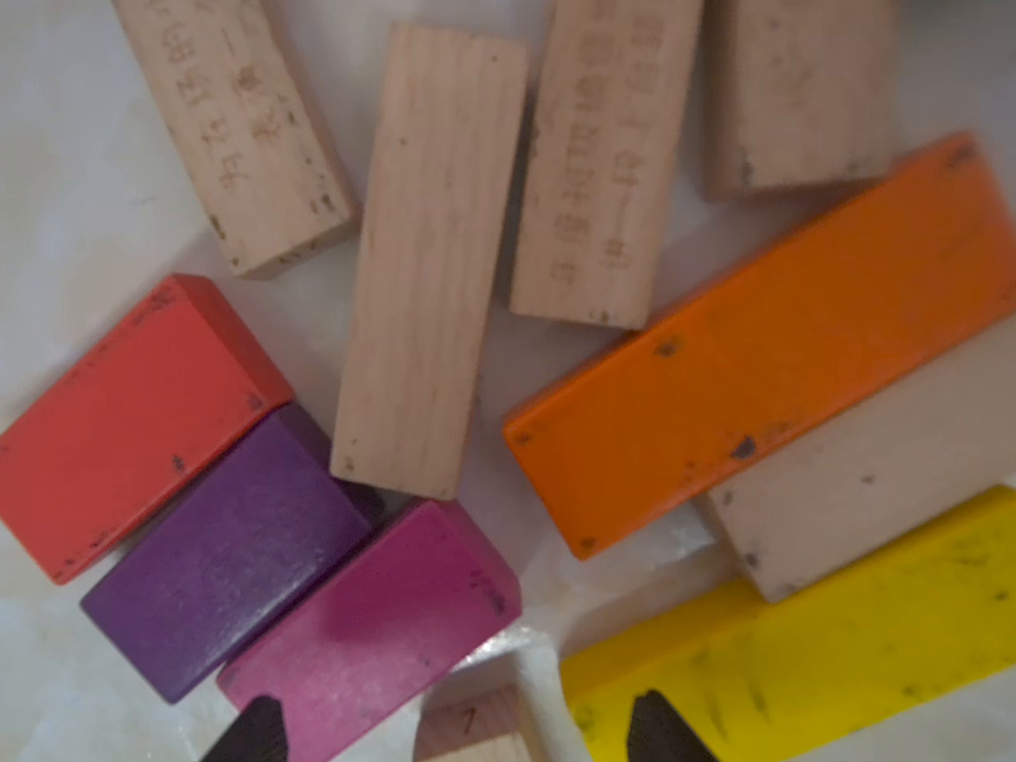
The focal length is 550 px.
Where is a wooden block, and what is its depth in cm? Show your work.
Pixel: (906, 269)
Opposite edges: (730, 273), (819, 423)
Span in pixels = √((819 - 730)² + (423 - 273)²) = 174 px
Physical span ≈ 3.0 cm
Depth = focal length × physical span / span in pixels = 550 × 3.0 / 174 = 9.5 cm
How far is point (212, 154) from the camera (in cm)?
10.0
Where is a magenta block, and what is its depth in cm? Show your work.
Pixel: (413, 604)
Opposite edges: (326, 581), (420, 691)
Span in pixels = √((420 - 326)² + (691 - 581)²) = 145 px
Physical span ≈ 2.9 cm
Depth = focal length × physical span / span in pixels = 550 × 2.9 / 145 = 11.0 cm
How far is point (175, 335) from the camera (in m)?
0.10
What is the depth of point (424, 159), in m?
0.10
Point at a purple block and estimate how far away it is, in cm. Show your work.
Pixel: (270, 522)
Opposite edges: (122, 652), (328, 466)
Span in pixels = √((328 - 122)² + (652 - 466)²) = 278 px
Physical span ≈ 5.9 cm
Depth = focal length × physical span / span in pixels = 550 × 5.9 / 278 = 11.7 cm
